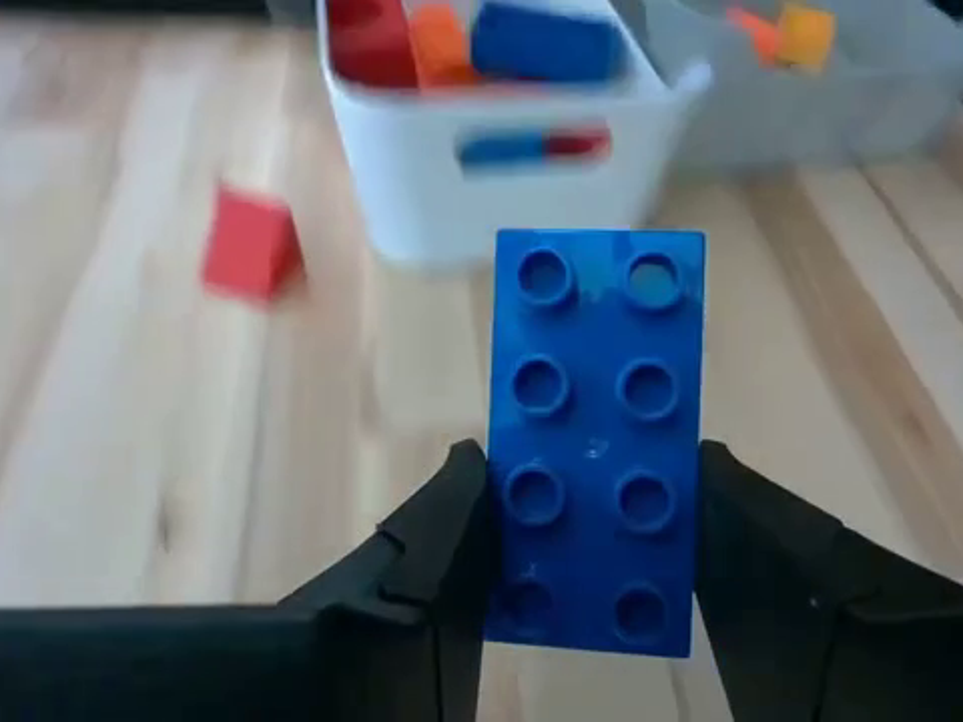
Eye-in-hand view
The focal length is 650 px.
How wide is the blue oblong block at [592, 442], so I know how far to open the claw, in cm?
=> Something like 3.0 cm.
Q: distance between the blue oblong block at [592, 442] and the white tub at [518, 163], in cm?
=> Close to 16.6 cm.
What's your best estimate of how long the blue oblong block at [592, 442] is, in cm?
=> Maybe 6.1 cm.
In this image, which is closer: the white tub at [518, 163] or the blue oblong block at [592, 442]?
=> The blue oblong block sits closer.
